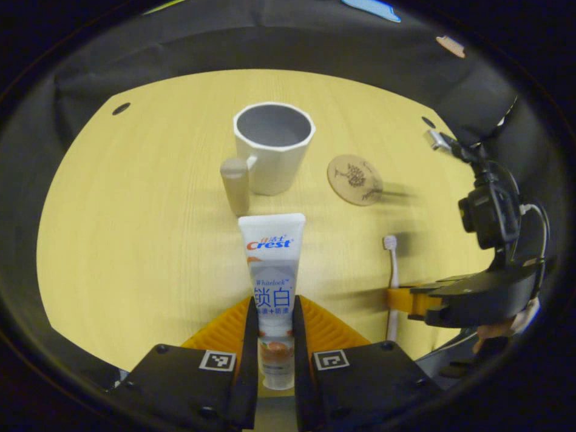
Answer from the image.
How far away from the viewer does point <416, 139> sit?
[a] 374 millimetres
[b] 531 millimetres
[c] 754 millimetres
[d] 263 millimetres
a
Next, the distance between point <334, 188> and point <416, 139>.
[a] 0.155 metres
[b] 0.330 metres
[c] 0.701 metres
b
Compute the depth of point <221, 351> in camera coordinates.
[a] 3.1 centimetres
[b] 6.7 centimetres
b
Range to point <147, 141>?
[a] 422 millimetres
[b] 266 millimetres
b
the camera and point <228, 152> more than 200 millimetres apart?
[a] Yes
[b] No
a
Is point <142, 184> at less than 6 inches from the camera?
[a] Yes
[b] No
b
